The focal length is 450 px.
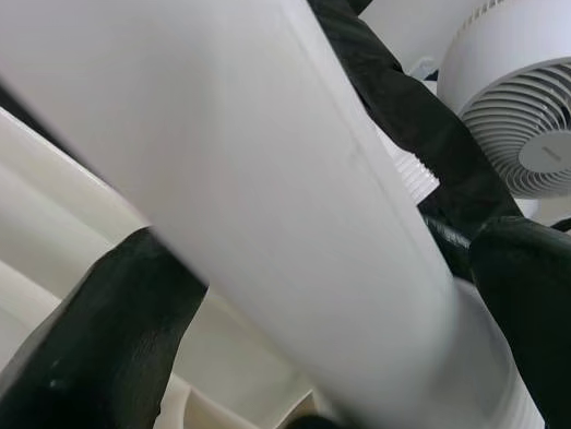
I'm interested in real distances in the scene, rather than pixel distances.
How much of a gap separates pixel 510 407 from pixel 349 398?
0.032 meters

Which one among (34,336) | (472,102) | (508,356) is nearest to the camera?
(34,336)

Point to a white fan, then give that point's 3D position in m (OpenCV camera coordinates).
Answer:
(549, 109), at (0.321, -0.127, 0.529)

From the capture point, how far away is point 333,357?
2.87 inches

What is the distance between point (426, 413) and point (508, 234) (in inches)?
1.40

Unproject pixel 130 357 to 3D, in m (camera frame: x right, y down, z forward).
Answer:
(-0.022, 0.020, 0.064)

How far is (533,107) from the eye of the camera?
535mm

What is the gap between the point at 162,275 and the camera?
0.070m

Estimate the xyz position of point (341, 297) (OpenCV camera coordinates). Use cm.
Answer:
(0.8, 1.2, 6.7)

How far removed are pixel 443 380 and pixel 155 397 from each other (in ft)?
0.164

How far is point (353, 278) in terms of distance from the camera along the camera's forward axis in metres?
0.067

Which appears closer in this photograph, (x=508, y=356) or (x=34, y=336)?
(x=34, y=336)

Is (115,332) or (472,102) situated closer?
(115,332)

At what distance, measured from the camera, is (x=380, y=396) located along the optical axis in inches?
3.04

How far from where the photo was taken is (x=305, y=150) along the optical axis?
0.061m

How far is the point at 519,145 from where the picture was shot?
22.73 inches

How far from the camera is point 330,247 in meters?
0.064

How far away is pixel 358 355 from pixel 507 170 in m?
0.626
